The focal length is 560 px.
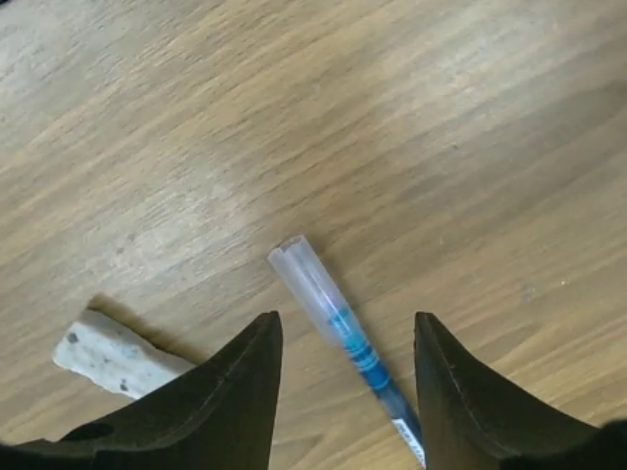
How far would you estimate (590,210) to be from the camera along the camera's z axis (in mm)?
190

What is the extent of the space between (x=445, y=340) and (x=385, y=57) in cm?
9.7

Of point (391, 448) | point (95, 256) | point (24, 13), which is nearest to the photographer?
point (24, 13)

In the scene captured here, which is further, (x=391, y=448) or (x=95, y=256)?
(x=391, y=448)

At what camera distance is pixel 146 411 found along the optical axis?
85 mm

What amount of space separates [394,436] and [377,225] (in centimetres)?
9.4

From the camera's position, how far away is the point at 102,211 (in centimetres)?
19.3

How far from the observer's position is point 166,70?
0.578 ft

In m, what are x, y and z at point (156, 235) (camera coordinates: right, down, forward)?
(-0.053, 0.000, 0.196)

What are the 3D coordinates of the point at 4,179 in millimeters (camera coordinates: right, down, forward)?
(-99, -18, 189)

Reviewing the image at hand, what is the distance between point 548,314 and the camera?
20.5cm

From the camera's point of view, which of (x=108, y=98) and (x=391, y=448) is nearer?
(x=108, y=98)

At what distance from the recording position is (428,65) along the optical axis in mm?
174

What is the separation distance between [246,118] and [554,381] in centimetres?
15.7

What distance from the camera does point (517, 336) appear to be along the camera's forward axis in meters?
0.208

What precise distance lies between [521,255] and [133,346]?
14.2 cm

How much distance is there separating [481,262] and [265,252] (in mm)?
78

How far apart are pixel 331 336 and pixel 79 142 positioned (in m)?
0.106

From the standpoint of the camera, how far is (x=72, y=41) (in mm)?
174

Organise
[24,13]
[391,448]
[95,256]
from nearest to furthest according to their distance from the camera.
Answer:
[24,13], [95,256], [391,448]

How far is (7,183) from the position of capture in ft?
0.623

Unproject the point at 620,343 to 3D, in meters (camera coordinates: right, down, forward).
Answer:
(0.123, 0.043, 0.209)

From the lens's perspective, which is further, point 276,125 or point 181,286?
point 181,286
